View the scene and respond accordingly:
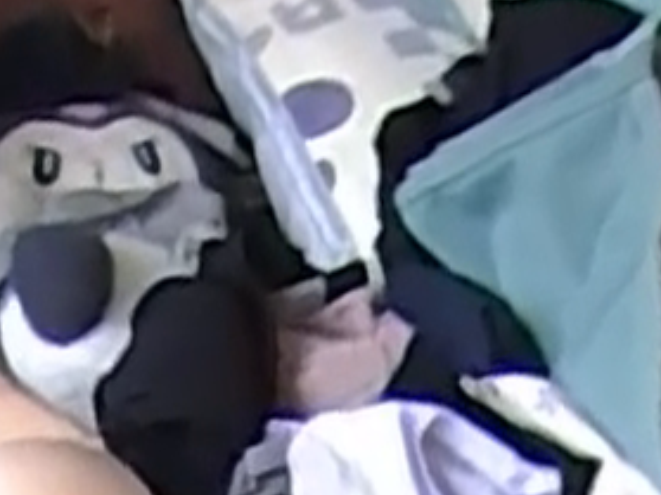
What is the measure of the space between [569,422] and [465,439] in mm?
42

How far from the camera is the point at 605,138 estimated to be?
0.67 metres

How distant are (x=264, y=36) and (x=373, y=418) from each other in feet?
1.14

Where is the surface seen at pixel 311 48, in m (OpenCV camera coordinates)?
(-0.010, -0.104, 0.898)

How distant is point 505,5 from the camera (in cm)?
85.0

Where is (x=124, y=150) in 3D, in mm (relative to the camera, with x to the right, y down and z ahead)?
(-101, -48, 842)

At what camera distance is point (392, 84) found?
0.86 metres

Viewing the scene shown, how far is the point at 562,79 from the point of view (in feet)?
2.26

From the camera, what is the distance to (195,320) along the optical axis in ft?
2.43

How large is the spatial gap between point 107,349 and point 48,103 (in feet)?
0.57

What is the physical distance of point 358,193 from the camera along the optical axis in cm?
82.2

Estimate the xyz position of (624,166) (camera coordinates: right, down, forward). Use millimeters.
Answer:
(111, -31, 660)

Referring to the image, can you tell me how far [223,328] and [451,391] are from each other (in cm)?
10.9

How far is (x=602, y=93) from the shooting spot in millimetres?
668

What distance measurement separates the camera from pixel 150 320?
2.428ft

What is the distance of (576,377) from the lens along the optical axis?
643 millimetres
